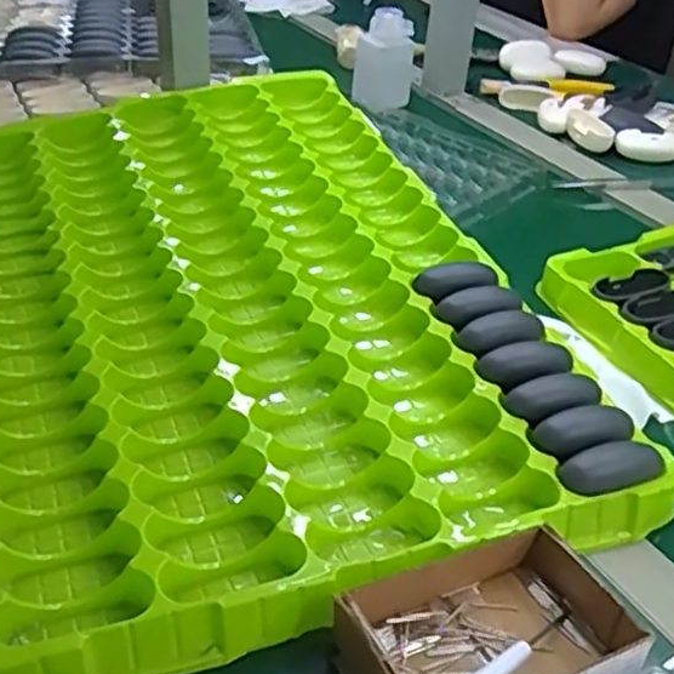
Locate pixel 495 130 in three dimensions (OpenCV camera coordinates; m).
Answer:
(0.189, -0.247, 0.974)

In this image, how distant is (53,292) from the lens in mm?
580

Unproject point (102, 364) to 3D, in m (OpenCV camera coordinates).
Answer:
(-0.146, 0.017, 0.497)

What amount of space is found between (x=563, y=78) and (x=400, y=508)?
2.673 feet

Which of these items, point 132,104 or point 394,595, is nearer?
point 394,595

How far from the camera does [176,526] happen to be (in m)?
0.427

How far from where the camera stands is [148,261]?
2.025ft

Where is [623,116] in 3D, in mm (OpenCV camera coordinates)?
(310, -239, 890)

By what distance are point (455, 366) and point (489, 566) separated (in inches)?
5.63

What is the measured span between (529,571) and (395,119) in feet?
2.040

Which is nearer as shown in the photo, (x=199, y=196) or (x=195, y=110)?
(x=199, y=196)

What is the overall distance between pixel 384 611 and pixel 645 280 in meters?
0.374

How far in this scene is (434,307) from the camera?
0.577 metres

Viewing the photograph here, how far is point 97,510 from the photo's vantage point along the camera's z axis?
0.431m

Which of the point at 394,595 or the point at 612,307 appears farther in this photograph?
the point at 612,307

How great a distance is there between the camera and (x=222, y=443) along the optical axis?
48.6 cm

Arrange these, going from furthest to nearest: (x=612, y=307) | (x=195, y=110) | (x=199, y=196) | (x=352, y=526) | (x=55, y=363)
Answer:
1. (x=195, y=110)
2. (x=199, y=196)
3. (x=612, y=307)
4. (x=55, y=363)
5. (x=352, y=526)

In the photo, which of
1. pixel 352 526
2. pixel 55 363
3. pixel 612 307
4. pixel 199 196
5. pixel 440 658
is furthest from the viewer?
pixel 199 196

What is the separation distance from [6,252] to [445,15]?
0.606 meters

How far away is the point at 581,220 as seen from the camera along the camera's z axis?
82.6cm

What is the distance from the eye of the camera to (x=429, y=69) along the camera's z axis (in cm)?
101.2

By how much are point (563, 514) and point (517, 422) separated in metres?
0.069

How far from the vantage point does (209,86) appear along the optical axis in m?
0.821
